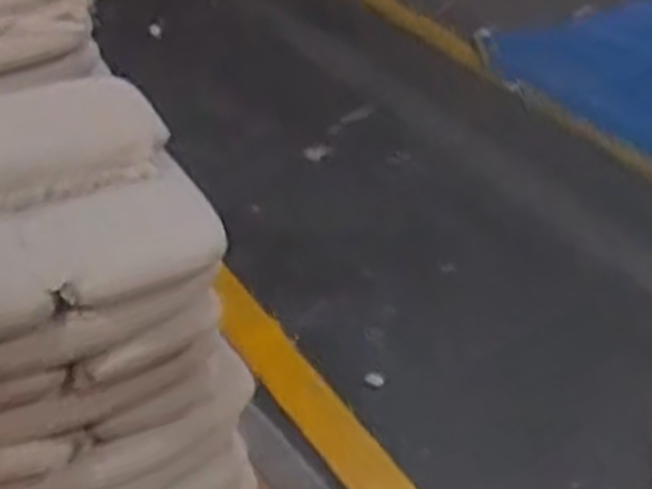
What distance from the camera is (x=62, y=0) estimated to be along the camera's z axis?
1.513 m

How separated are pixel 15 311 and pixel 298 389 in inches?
37.27

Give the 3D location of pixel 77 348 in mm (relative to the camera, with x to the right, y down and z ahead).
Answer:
(-305, 126, 1290)

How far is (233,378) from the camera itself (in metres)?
1.507

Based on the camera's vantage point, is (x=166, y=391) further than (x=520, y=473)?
No

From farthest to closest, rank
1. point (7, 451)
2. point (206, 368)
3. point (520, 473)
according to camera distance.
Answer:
point (520, 473) → point (206, 368) → point (7, 451)

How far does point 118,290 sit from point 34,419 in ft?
0.638

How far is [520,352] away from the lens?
226.9cm

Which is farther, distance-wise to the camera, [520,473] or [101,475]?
[520,473]

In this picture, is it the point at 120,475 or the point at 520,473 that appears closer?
the point at 120,475

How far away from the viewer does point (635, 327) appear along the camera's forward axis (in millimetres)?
2281

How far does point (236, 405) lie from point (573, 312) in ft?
3.370

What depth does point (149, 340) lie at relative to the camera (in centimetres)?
134.5

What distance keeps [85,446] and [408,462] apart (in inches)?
35.57

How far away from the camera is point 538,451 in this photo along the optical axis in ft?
7.015

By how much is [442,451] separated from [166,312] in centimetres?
95.0

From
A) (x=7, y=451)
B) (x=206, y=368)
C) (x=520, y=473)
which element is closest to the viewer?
(x=7, y=451)

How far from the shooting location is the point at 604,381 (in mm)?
2230

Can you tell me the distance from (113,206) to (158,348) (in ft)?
0.688

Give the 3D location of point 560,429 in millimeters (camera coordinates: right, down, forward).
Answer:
(453, 365, 2164)

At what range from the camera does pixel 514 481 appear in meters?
2.106

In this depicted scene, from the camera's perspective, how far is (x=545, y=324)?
2.311 meters

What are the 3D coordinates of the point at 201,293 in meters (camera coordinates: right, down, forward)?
(-0.157, 0.062, 1.342)
